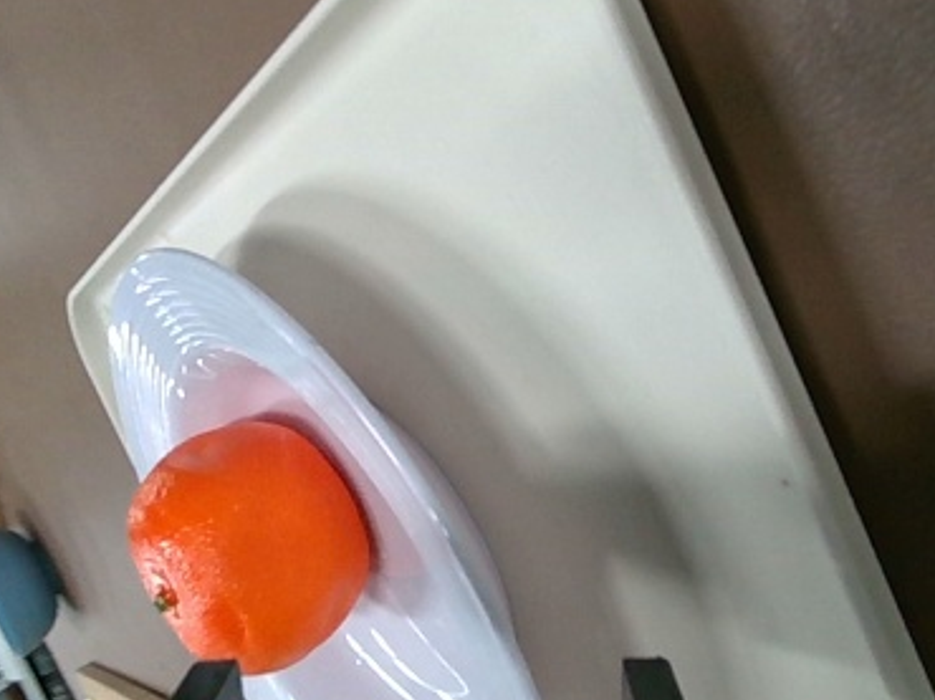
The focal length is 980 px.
More than 4 cm wide: is that true of the orange @ 251,549? Answer: Yes
The orange @ 251,549 — depth in cm? A rough figure will do. Answer: Around 27 cm
